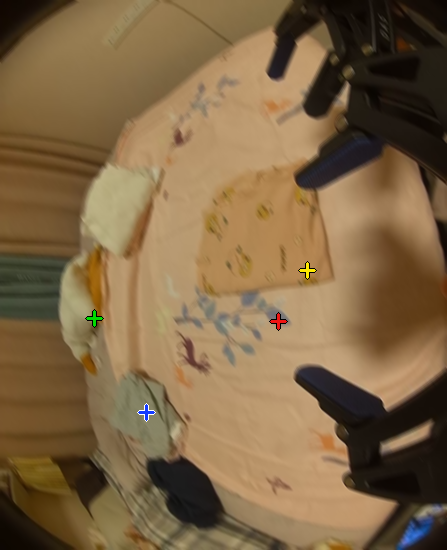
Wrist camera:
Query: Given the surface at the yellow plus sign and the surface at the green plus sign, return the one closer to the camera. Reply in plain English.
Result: The surface at the yellow plus sign is in front.
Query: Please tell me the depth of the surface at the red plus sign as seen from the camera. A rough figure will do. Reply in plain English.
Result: Roughly 27 cm from the viewpoint.
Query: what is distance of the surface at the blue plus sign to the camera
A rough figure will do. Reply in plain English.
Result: I'd say 43 cm.
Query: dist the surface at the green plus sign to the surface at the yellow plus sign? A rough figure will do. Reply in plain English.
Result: roughly 68 cm
